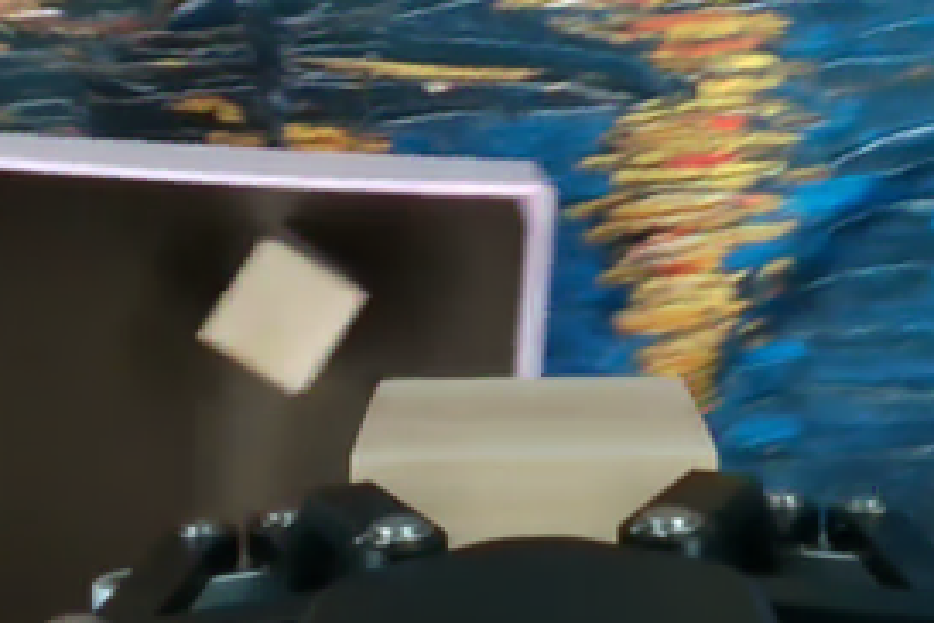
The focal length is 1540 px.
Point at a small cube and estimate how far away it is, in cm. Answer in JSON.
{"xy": [275, 326], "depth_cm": 39.9}
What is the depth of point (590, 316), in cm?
43.1
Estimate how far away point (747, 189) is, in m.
0.43
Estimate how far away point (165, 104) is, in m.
0.42
